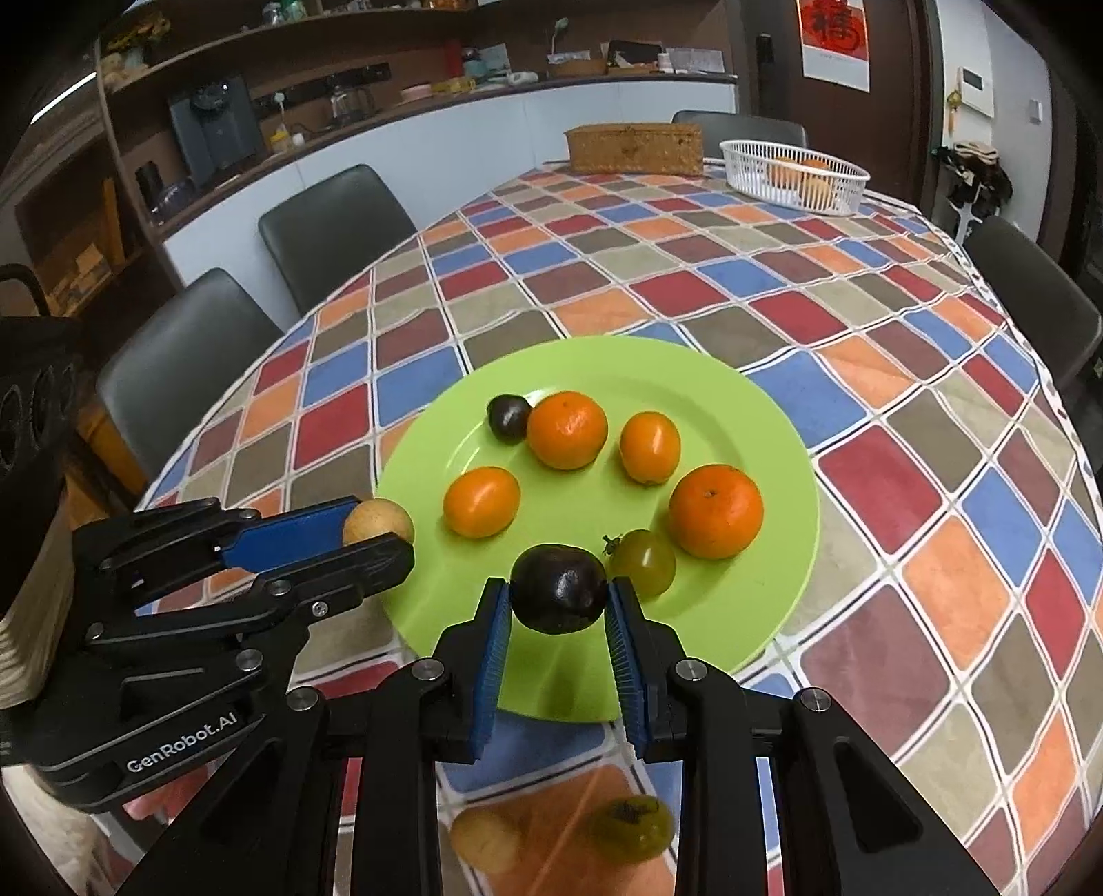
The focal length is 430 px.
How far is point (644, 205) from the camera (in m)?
0.497
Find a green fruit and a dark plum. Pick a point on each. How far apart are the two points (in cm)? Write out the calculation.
Green fruit: pixel (646, 562), depth ≈ 15.9 cm
Dark plum: pixel (560, 588), depth ≈ 11.2 cm
Offset in the image plane ≈ 3.3 cm
Depth offset = 15.9 − 11.2 = 4.7 cm
Total distance = √(offset in the image plane² + depth offset²) = √(3.3² + 4.7²) = 5.7 cm
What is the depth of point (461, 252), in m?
0.468
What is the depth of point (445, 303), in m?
0.378
